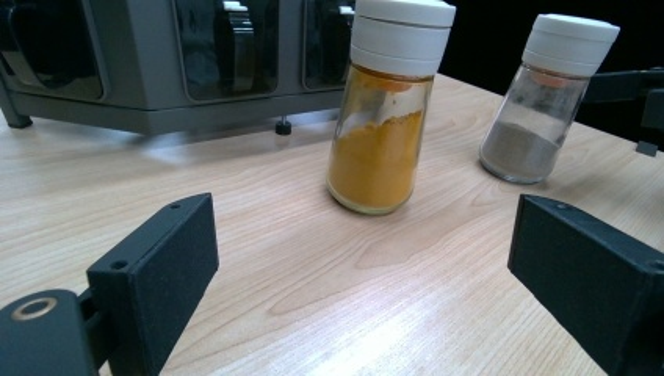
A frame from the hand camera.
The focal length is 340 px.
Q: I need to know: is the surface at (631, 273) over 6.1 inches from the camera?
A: No
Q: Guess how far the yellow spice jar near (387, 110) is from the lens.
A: 8.9 inches
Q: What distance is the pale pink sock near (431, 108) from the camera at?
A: I don't see any pale pink sock in this image.
